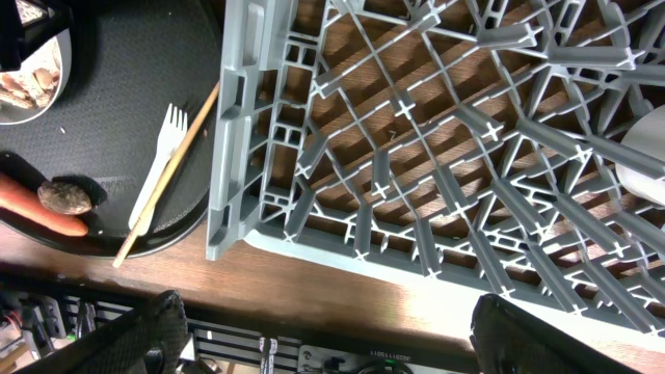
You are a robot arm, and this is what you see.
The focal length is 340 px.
**Getting the carrot located at (19, 201) to the shallow black tray located at (147, 42) means moving it which way on screen, right or left? Format: JSON**
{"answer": "right"}

**Which vertical direction in the image is the carrot located at (19, 201) from the shallow black tray located at (147, 42)? Answer up or down. Format: JSON**
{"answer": "down"}

